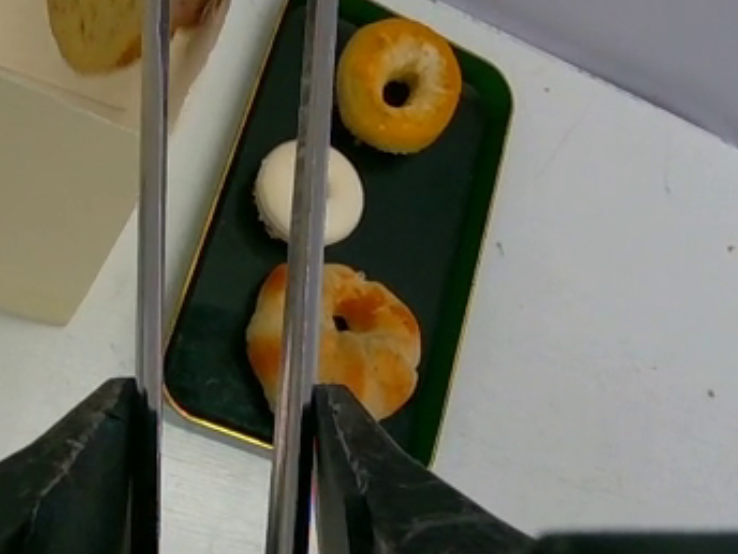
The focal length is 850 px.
Operator: Name the horizontal side of the tray @ (417, 239), as seen in the picture, where the gripper is.
Robot: left
Operator: Looking at this image, if the gripper moves 0.14 meters forward, will the fingertips stop short of the tray @ (417, 239)?
Robot: yes
